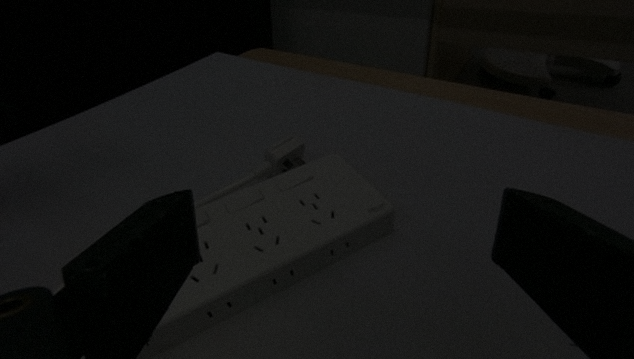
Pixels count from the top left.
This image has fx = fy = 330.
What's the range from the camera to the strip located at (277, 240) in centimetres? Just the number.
22.2

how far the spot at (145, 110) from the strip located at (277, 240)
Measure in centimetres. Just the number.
35.1

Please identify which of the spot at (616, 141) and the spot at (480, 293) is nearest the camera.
spot at (480, 293)

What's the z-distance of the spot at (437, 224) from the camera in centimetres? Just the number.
24.9

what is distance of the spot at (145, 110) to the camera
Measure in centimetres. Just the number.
46.0

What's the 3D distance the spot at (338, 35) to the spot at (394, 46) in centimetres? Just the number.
26.7

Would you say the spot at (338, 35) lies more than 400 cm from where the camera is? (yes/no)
No

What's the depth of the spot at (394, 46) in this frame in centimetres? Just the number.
144.1

